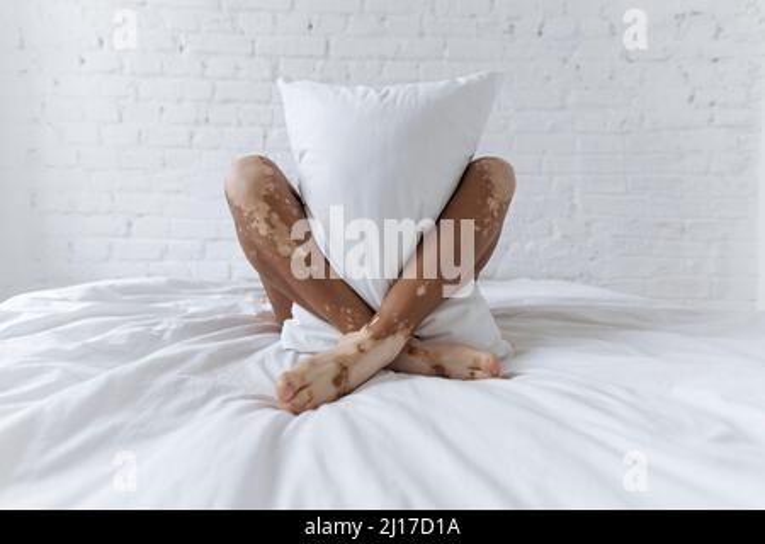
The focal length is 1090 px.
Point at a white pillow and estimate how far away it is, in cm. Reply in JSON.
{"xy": [385, 175], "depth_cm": 230.6}
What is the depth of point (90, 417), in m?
1.873
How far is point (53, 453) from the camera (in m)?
1.777
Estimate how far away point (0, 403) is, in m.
1.936
